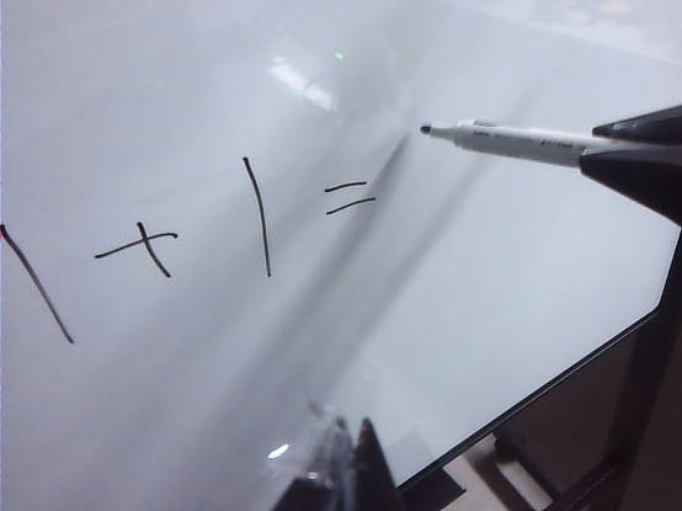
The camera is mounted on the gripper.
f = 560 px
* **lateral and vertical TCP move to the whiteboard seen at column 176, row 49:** left: 82mm, up: 30mm
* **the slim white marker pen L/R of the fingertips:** right
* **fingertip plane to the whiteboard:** 159mm
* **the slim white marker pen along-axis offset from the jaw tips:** 175mm
